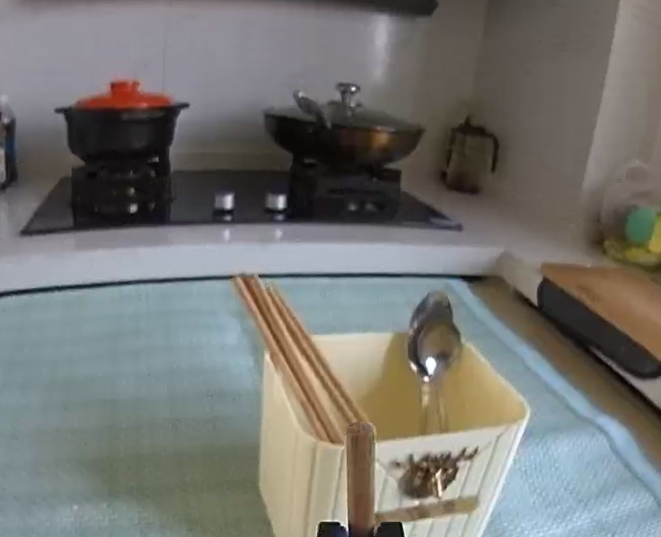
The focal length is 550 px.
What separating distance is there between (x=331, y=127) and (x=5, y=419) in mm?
696

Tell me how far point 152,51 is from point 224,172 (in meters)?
0.34

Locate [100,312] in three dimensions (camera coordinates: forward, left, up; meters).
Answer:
(0.674, 0.296, -0.045)

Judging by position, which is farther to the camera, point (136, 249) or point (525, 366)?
point (136, 249)

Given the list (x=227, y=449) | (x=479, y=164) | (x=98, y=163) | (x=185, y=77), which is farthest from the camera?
(x=479, y=164)

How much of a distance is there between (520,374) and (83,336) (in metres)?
0.53

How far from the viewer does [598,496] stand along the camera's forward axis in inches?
17.52

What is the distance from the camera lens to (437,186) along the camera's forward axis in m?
1.38

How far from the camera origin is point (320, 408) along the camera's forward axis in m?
0.38

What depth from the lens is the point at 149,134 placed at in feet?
3.09

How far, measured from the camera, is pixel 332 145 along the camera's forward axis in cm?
98.4

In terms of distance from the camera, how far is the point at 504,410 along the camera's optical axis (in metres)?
0.36

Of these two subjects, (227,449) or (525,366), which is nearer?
(227,449)

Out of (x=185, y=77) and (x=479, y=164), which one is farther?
(x=479, y=164)

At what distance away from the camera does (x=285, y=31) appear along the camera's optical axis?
48.92 inches

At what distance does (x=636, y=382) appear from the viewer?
61.6 cm

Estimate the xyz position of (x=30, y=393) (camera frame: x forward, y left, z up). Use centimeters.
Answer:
(50.1, 30.9, -11.3)

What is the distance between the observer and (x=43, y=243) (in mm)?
740

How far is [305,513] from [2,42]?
1.24 metres

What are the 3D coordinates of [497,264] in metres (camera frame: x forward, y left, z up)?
(0.923, -0.282, 0.014)

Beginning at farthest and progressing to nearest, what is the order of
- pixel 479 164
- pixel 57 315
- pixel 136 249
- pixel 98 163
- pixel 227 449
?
pixel 479 164
pixel 98 163
pixel 136 249
pixel 57 315
pixel 227 449

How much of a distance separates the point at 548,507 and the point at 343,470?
245 mm

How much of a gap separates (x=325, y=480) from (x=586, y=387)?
466 mm
